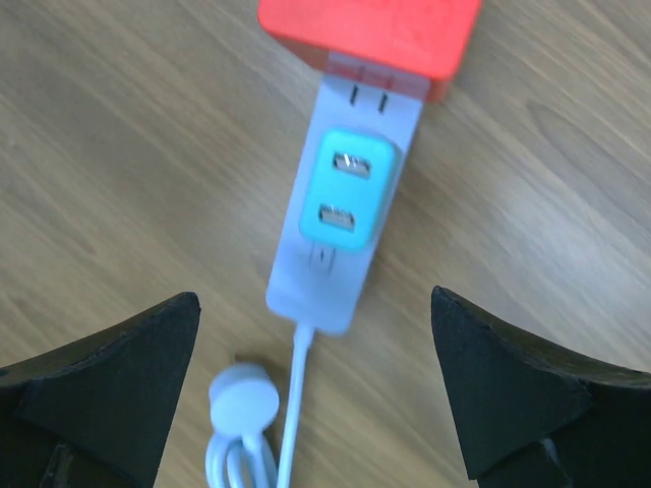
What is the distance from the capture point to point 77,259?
0.251 m

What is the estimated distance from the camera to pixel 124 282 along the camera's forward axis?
0.247 m

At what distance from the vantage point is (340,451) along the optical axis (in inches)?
9.48

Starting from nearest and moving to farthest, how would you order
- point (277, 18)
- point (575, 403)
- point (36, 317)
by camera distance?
point (575, 403) → point (277, 18) → point (36, 317)

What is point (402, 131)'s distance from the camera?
166 mm

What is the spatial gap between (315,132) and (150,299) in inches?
5.91

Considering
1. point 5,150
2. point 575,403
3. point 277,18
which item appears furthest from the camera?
point 5,150

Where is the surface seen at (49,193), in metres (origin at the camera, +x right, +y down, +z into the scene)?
(-0.171, -0.033, 0.245)

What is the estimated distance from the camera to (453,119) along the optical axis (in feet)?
0.616

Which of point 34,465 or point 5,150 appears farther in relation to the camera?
point 5,150

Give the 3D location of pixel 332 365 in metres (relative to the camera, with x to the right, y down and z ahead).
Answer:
(0.003, 0.067, 0.229)

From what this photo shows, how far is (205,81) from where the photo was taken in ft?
0.684

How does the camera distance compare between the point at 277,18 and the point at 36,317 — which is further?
the point at 36,317

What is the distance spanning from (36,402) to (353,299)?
13.6 cm

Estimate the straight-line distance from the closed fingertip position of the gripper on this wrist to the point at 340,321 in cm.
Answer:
4.7

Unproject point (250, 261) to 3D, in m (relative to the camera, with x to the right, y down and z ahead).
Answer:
(-0.043, 0.008, 0.226)

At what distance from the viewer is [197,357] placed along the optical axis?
0.812ft

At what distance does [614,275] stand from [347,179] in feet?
0.476

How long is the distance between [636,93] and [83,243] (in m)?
0.300

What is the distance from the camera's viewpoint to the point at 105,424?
0.285ft

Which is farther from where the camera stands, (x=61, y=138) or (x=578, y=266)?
(x=61, y=138)

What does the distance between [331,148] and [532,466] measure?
0.099m

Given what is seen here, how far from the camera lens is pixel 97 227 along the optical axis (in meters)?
0.243

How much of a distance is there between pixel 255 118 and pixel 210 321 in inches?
4.74

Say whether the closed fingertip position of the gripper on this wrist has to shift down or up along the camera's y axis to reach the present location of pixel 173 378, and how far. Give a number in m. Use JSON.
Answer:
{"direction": "down", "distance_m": 0.022}

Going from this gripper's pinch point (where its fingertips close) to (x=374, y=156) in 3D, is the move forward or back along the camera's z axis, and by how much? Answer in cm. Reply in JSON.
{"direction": "back", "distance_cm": 2.1}

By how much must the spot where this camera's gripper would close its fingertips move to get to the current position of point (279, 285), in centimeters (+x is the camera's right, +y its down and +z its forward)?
(-1.8, -0.1, 4.4)
